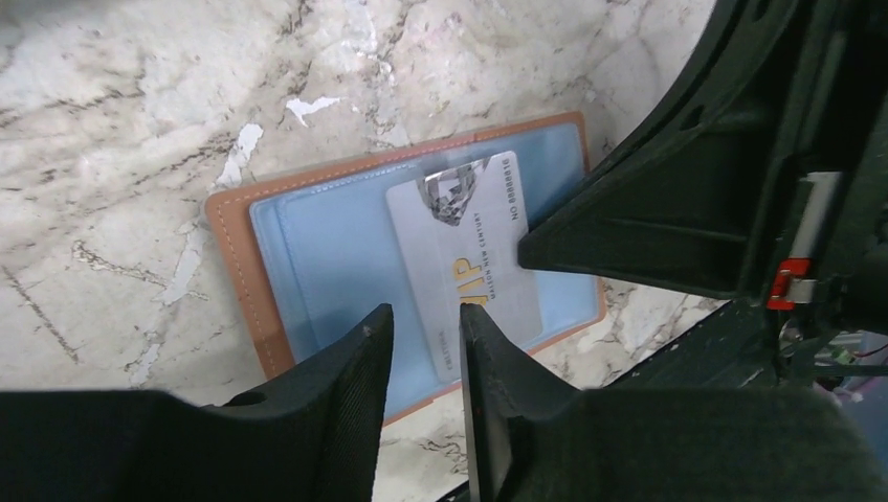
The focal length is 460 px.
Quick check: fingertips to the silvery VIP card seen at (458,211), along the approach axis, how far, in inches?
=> around 1.7 inches
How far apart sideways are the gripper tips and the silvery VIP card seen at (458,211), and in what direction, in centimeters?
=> right by 1.1 centimeters
